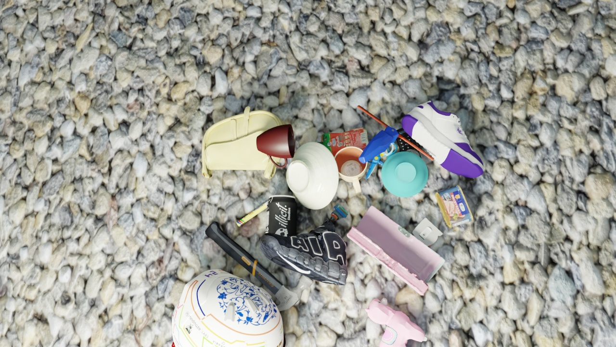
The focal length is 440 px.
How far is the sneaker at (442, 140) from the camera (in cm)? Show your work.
Opposite edges: (414, 107), (481, 173)
True span across the view ~ 24.8 cm
Apparent span = sqrt((481 - 414)**2 + (173 - 107)**2) = 94 px
Distance from the camera = focal length * true span / apparent span = 440 * 24.8 / 94 = 116.1 cm
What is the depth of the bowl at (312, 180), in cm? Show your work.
Opposite edges: (313, 142), (313, 209)
True span across the view ~ 17.4 cm
Apparent span = 209 - 142 = 67 px
Distance from the camera = focal length * true span / apparent span = 440 * 17.4 / 67 = 114.3 cm
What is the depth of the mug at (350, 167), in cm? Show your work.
Opposite edges: (347, 146), (358, 193)
True span across the view ~ 12.6 cm
Apparent span = sqrt((358 - 347)**2 + (193 - 146)**2) = 48 px
Distance from the camera = focal length * true span / apparent span = 440 * 12.6 / 48 = 115.5 cm
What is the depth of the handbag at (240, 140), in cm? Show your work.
Opposite edges: (201, 167), (275, 167)
True span across the view ~ 20.4 cm
Apparent span = 275 - 201 = 74 px
Distance from the camera = focal length * true span / apparent span = 440 * 20.4 / 74 = 121.3 cm
